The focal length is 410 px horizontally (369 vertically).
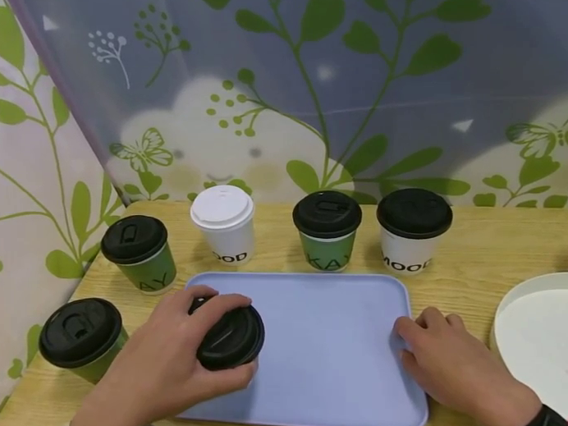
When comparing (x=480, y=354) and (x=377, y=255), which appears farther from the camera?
(x=377, y=255)

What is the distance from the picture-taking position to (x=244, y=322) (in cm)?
38.8

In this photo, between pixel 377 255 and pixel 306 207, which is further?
pixel 377 255

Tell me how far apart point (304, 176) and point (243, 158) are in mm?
105

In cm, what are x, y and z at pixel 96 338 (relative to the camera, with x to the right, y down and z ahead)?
(-19.7, 14.7, 41.9)

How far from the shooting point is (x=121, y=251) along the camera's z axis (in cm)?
52.2

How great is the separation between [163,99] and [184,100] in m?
0.03

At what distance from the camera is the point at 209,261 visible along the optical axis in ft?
2.08

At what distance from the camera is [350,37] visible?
50.5cm

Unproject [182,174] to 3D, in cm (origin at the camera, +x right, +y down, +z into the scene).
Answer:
(-17.7, -7.3, 71.0)

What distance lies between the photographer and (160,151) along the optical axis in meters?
0.68

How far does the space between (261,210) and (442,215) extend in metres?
0.29

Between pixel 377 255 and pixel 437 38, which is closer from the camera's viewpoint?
pixel 437 38

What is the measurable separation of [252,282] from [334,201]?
18.3 centimetres

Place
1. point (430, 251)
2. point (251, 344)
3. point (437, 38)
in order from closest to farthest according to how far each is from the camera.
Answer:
point (251, 344) < point (437, 38) < point (430, 251)

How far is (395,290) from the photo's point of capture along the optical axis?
0.56m

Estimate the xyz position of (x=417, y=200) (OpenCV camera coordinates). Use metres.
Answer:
(0.164, -0.018, 0.524)

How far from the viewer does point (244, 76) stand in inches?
21.97

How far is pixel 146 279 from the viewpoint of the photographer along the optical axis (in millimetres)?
558

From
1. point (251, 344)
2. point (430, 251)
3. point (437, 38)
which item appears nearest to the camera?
point (251, 344)

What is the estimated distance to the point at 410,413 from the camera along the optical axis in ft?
1.44

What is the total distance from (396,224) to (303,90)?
230 millimetres

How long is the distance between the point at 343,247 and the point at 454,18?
32.5 centimetres
